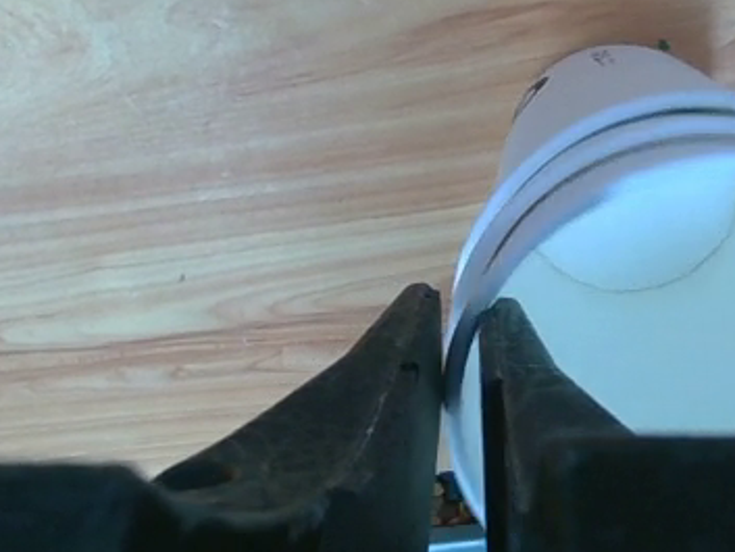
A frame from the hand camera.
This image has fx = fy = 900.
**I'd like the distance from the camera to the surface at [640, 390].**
Around 18.3 cm

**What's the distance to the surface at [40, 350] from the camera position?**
Around 32.8 cm

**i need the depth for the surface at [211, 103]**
Around 27.7 cm

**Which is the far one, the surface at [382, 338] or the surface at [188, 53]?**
The surface at [188, 53]

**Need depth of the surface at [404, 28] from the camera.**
Around 25.9 cm

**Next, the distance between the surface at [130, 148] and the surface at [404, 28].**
Around 9.4 cm

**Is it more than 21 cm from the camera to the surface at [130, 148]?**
Yes

